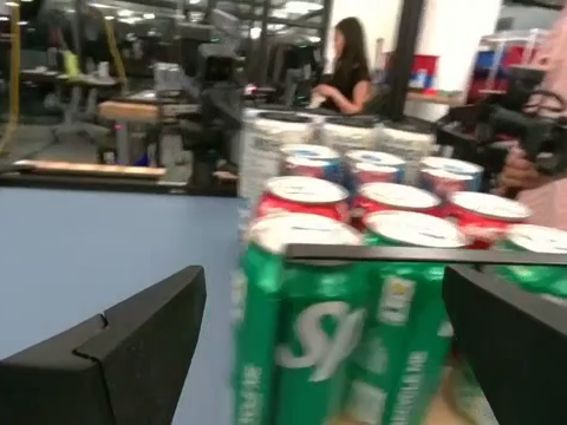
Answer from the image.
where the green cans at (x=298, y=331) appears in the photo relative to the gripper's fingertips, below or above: below
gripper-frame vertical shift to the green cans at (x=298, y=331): down: 4 centimeters
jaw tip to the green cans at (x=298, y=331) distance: 6 centimeters
